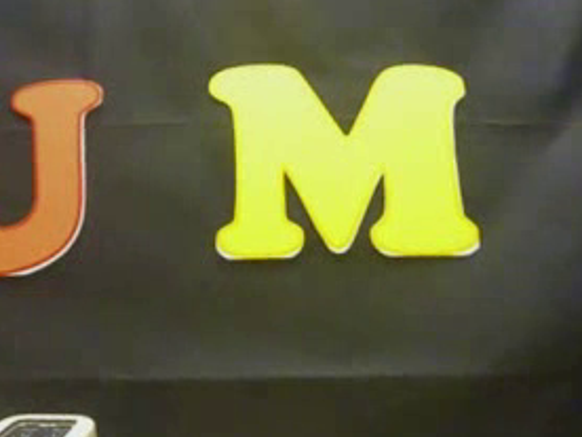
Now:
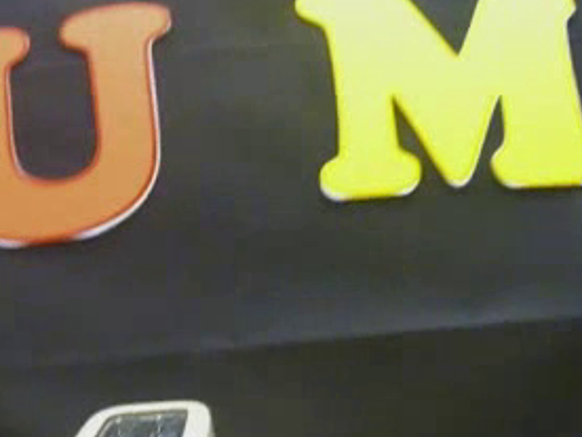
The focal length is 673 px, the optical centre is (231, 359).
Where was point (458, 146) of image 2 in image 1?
[340, 218]
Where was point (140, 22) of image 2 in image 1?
[77, 96]
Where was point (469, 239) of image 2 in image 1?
[346, 300]
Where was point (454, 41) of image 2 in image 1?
[345, 122]
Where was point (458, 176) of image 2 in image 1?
[339, 244]
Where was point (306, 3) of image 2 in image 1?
[218, 85]
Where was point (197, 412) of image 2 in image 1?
[83, 423]
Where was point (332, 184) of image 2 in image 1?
[225, 246]
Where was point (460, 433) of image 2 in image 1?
out of view
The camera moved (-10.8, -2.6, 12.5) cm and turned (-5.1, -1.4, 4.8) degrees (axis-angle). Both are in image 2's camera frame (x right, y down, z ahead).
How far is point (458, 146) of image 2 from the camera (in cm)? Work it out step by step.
Same point in image 1: (340, 218)
Lens distortion: too large to triangulate
Estimated depth ≈ 65.1 cm
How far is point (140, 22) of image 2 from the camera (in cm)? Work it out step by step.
Same point in image 1: (77, 96)
Lens distortion: too large to triangulate
Estimated depth ≈ 62.3 cm
